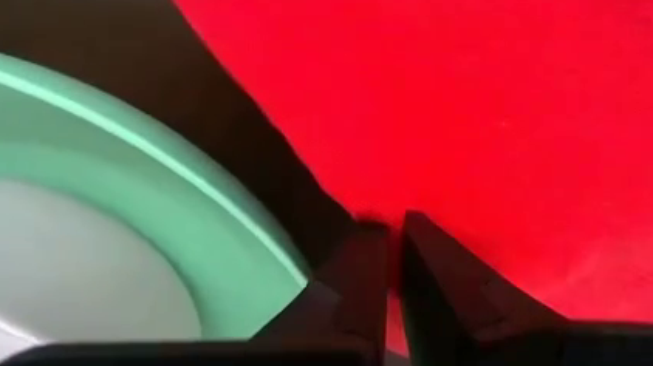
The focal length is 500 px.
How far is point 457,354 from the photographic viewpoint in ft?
0.211

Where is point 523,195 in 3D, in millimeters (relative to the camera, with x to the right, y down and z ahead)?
(49, 3, 123)

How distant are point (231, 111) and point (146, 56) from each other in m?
0.032

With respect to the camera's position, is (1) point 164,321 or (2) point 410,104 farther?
(1) point 164,321

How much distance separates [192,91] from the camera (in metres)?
0.163

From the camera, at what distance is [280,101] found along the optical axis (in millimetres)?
116

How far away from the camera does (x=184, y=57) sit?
0.156 metres

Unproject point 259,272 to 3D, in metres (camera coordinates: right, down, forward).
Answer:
(-0.026, 0.034, 0.193)

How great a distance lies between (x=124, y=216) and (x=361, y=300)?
0.464 feet

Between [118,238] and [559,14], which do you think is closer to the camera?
[559,14]

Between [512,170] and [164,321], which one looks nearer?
[512,170]

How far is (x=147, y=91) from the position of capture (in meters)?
0.165

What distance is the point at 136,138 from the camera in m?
0.127

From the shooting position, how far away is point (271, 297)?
20.1cm

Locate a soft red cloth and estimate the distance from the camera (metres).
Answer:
(502, 68), 0.113 metres

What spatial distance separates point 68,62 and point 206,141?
51 millimetres

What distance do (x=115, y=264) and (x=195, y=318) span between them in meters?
0.045

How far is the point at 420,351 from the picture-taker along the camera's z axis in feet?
0.270
